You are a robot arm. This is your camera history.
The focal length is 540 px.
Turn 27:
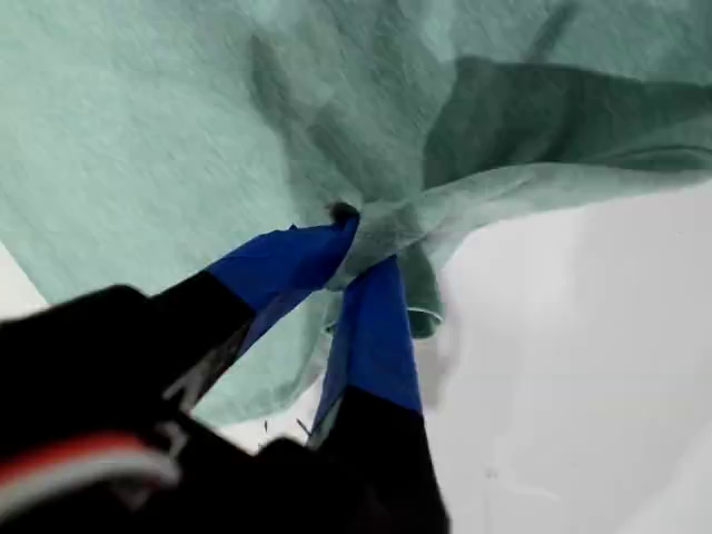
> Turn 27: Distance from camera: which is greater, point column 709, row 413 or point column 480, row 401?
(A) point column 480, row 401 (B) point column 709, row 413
A
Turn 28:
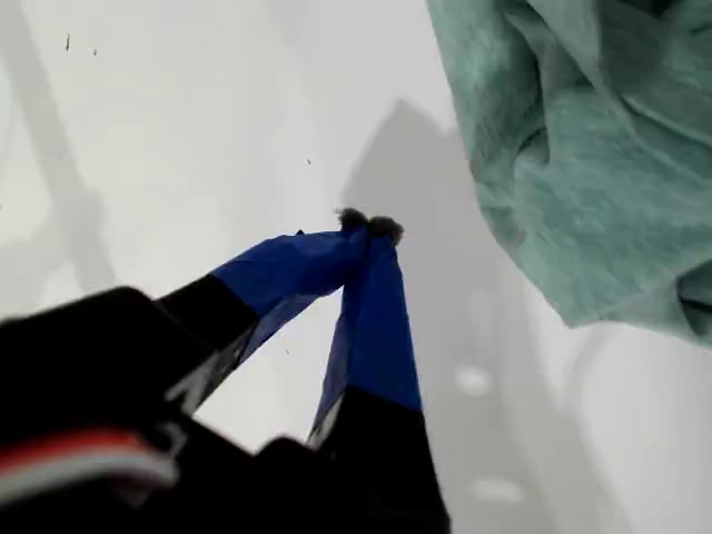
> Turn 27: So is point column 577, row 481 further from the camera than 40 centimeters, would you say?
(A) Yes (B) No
B
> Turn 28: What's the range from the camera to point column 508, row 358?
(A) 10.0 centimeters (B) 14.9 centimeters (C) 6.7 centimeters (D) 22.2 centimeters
D
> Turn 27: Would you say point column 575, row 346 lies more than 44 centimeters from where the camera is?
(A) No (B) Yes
A
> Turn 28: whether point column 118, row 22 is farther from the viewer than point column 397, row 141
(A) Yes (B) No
A
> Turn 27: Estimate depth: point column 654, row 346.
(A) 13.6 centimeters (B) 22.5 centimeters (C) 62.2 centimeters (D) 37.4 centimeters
B
